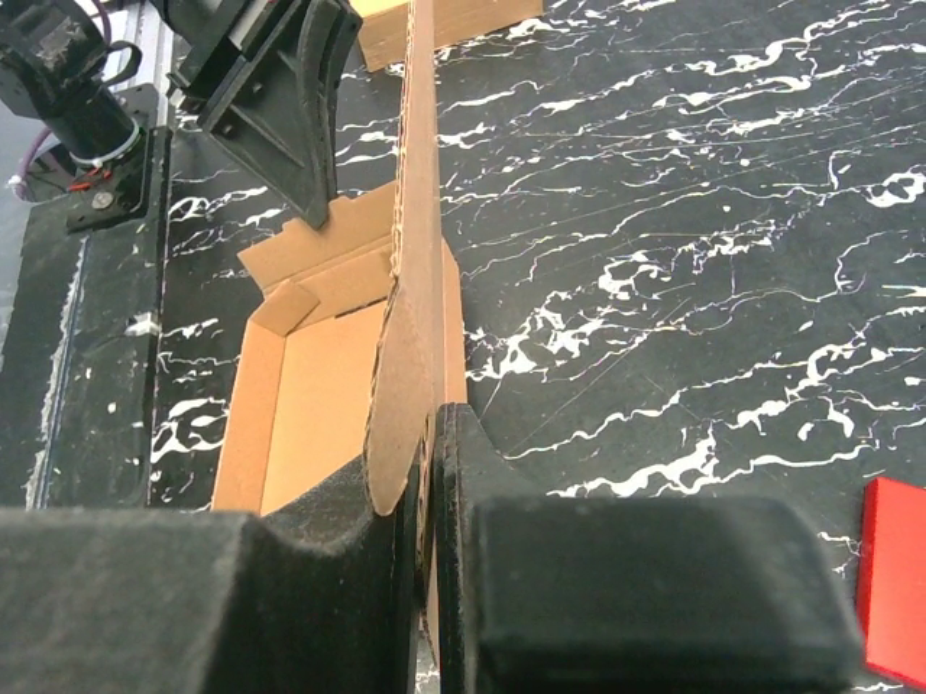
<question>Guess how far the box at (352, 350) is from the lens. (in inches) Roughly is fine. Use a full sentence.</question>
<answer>In camera coordinates, the box at (352, 350) has a depth of 13 inches.</answer>
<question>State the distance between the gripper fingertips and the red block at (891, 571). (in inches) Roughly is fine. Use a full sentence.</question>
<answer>The separation between the fingertips and the red block at (891, 571) measures 9 inches.</answer>
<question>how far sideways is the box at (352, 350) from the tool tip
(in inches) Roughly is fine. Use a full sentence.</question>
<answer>To be in line with the box at (352, 350), the fingertips should slide 2 inches left.</answer>
